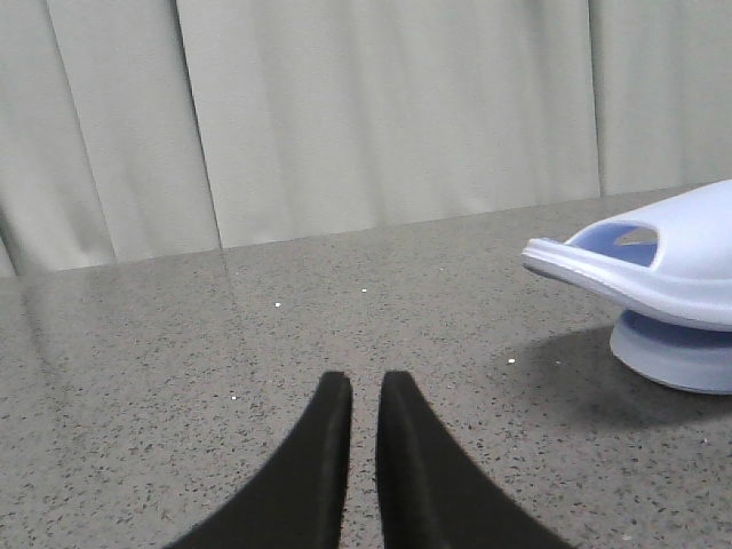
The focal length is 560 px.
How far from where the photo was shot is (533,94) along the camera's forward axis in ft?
2.005

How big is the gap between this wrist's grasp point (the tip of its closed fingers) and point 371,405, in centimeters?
20.0

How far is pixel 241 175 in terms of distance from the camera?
625 millimetres

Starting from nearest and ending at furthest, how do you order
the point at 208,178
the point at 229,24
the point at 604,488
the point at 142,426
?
1. the point at 604,488
2. the point at 142,426
3. the point at 229,24
4. the point at 208,178

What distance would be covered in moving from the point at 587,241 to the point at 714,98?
1.516 ft

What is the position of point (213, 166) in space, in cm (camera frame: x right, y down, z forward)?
(-16.9, -9.4, 62.1)

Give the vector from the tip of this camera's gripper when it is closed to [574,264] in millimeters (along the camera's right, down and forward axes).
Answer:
(89, -27, 124)

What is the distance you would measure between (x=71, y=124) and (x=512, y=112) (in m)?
0.473

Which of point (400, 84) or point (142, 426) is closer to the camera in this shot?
point (142, 426)

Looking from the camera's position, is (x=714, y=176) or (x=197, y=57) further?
(x=714, y=176)

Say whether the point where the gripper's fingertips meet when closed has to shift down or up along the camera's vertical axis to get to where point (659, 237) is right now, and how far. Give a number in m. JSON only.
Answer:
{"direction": "up", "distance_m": 0.039}

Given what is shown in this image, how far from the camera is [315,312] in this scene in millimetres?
440

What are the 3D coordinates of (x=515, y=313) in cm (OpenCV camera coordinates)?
(10.3, 4.3, 39.1)

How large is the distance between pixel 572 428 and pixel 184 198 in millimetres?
493

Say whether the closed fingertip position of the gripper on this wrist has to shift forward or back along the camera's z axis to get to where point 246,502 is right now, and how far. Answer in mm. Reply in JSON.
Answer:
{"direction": "back", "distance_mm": 47}

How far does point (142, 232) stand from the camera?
642 millimetres

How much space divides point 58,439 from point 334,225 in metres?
0.379

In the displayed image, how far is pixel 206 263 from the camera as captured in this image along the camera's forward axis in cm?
60.2

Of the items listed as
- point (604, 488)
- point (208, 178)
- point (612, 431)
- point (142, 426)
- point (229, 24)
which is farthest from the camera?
point (208, 178)

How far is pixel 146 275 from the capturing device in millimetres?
590

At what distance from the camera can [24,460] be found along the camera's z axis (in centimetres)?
30.5

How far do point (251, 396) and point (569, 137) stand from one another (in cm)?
45.7

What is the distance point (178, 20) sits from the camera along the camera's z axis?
0.579 m

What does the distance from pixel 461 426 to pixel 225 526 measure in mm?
233

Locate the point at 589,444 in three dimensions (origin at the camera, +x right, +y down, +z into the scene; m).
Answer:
(0.101, 0.087, 0.257)

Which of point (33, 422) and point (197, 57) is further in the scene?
point (197, 57)

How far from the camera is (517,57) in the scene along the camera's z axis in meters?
0.597
